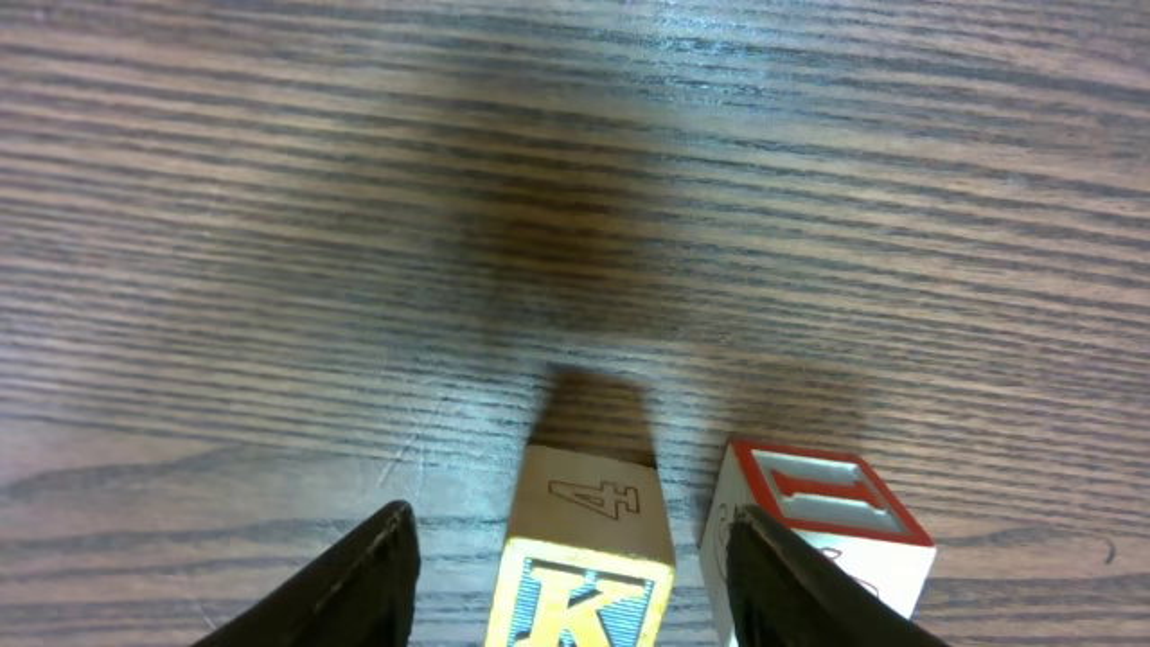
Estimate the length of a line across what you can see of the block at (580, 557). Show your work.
Real size: about 2.9 cm
Edges: (505, 544), (673, 575)
Apparent size = sqrt((673 - 505)^2 + (575 - 544)^2) = 171 px
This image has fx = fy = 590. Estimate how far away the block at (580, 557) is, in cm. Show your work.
Depth = focal length * real size / apparent size = 590 * 2.9 / 171 = 10.0 cm
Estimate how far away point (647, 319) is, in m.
0.116
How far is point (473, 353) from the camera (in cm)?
12.0
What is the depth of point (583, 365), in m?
0.120
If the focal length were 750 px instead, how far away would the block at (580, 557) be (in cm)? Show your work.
Depth = focal length * real size / apparent size = 750 * 2.9 / 171 = 12.7 cm
